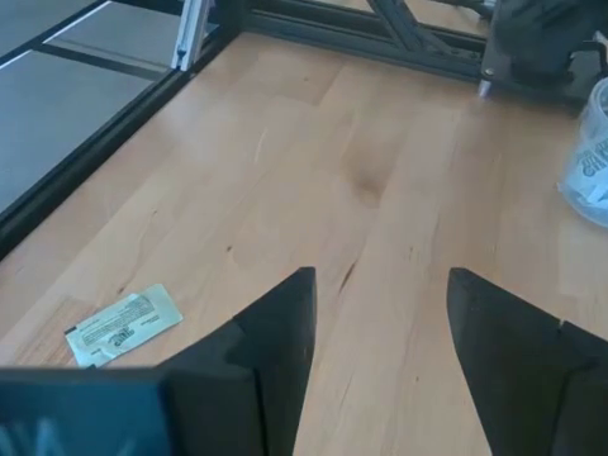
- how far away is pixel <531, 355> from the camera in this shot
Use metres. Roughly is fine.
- Its depth is about 0.06 metres.
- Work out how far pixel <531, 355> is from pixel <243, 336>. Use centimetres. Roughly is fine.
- Close to 5 centimetres.
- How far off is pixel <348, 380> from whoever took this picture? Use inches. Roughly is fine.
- Maybe 10 inches.
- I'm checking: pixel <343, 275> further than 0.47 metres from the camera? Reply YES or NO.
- NO
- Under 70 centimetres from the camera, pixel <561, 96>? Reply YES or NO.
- YES
